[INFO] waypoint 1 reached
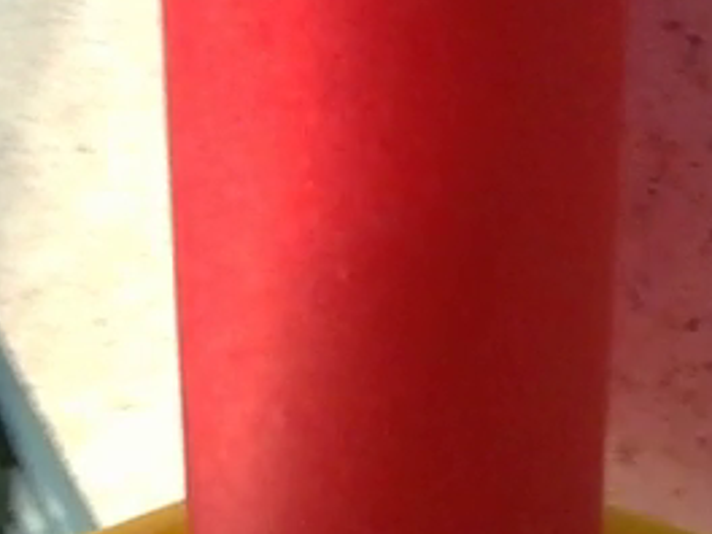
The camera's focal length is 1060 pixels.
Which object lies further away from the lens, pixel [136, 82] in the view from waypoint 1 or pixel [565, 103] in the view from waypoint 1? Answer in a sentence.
Checking pixel [136, 82] in the view from waypoint 1 against pixel [565, 103] in the view from waypoint 1, the farther from the camera turns out to be pixel [136, 82] in the view from waypoint 1.
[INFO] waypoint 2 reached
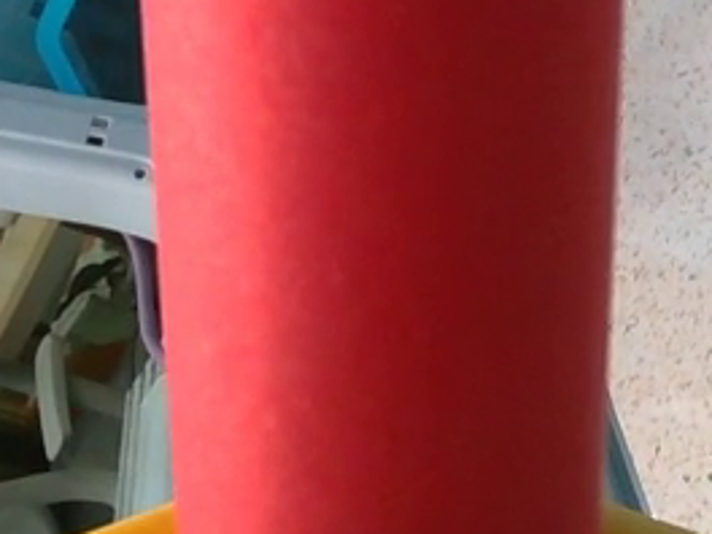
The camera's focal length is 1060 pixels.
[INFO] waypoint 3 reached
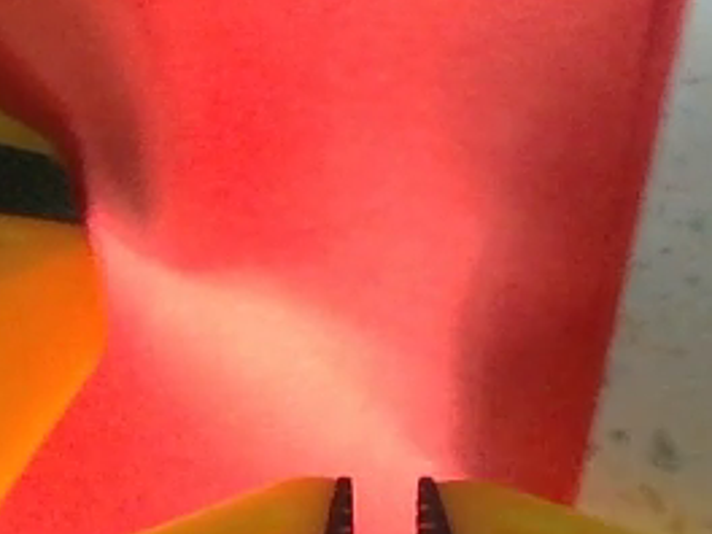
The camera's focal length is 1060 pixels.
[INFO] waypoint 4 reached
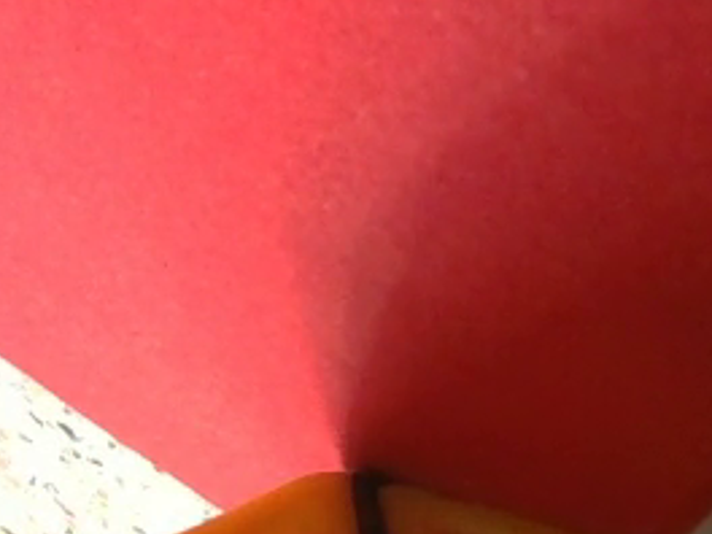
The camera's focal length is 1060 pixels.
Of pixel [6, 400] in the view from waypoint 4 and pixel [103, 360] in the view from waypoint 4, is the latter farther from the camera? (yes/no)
No.
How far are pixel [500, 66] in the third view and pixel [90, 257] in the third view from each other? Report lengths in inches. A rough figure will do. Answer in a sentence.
Going straight from pixel [500, 66] in the third view to pixel [90, 257] in the third view covers 2 inches.
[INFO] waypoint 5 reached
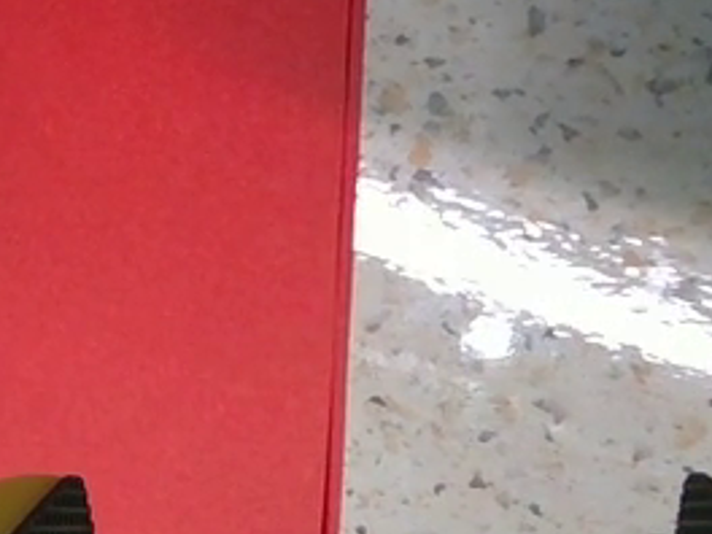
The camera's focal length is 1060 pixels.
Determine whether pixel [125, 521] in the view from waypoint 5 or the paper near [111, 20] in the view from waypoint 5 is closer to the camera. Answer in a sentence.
Of pixel [125, 521] in the view from waypoint 5 and the paper near [111, 20] in the view from waypoint 5, the camera is closer to the paper near [111, 20] in the view from waypoint 5.
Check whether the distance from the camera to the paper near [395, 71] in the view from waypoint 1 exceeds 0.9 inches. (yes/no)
Yes.
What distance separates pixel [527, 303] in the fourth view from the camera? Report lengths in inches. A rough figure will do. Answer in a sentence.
The distance between the lens and pixel [527, 303] in the fourth view is 3 inches.
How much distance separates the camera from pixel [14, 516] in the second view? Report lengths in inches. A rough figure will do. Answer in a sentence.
The depth of pixel [14, 516] in the second view is 77 inches.
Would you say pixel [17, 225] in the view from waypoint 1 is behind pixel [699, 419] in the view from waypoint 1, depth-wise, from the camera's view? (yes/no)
Yes.
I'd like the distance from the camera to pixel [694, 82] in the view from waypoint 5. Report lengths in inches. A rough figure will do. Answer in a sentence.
The camera is separated from pixel [694, 82] in the view from waypoint 5 by 4 inches.
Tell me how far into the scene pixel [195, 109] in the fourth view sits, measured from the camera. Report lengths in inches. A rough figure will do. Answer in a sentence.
The camera's distance to pixel [195, 109] in the fourth view comes out to 3 inches.
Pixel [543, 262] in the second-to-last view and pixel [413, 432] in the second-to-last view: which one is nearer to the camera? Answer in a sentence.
Between pixel [543, 262] in the second-to-last view and pixel [413, 432] in the second-to-last view, the lens is nearest to pixel [543, 262] in the second-to-last view.
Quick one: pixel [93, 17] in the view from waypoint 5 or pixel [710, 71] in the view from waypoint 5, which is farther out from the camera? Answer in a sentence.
Between pixel [93, 17] in the view from waypoint 5 and pixel [710, 71] in the view from waypoint 5, the one that lies farther from the camera is pixel [93, 17] in the view from waypoint 5.
